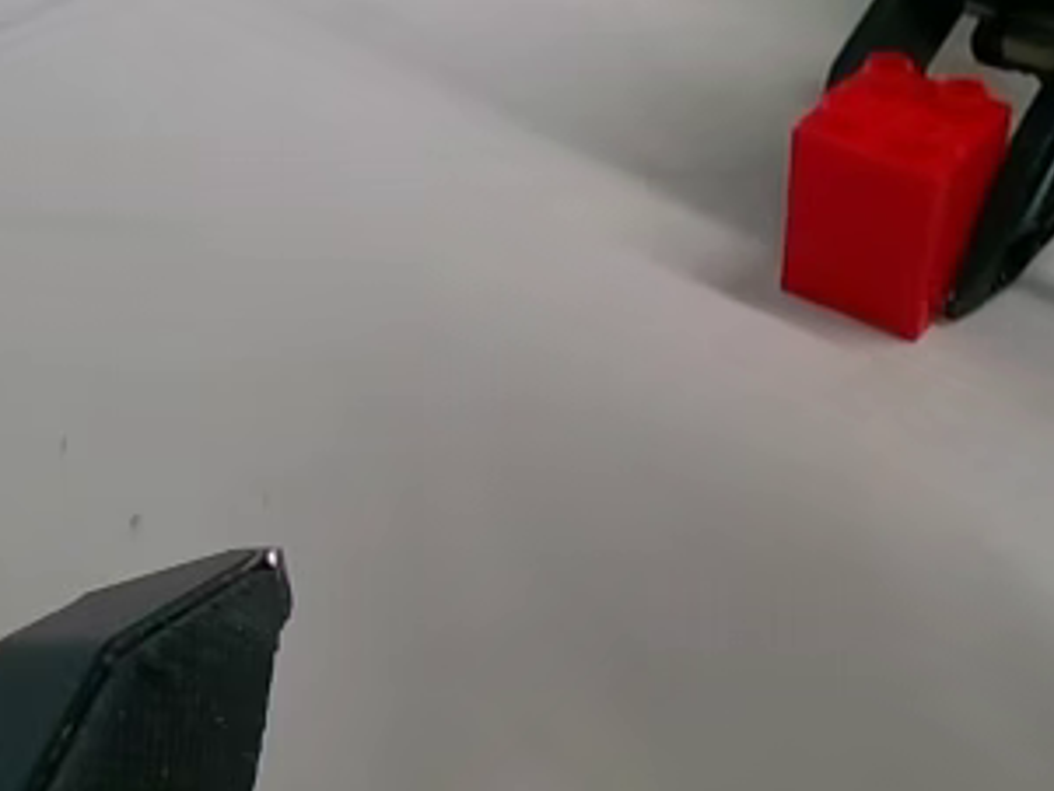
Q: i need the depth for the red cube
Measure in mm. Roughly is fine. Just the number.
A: 244
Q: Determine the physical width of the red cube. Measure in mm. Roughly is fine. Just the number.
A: 36
